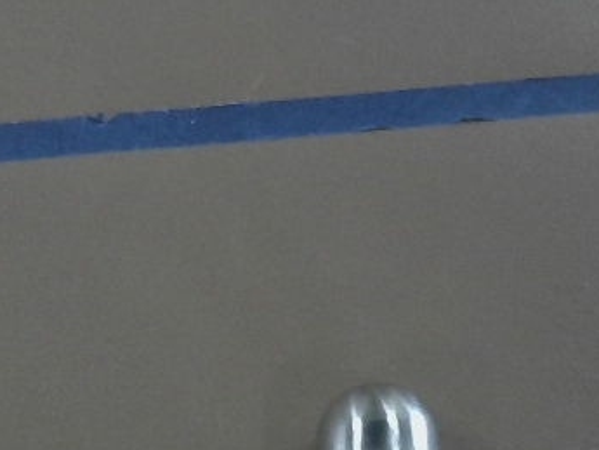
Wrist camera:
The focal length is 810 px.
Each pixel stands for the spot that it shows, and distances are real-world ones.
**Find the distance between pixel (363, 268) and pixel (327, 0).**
6.8 cm

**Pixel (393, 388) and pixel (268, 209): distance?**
4.9 cm

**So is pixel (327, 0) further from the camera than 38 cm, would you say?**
No

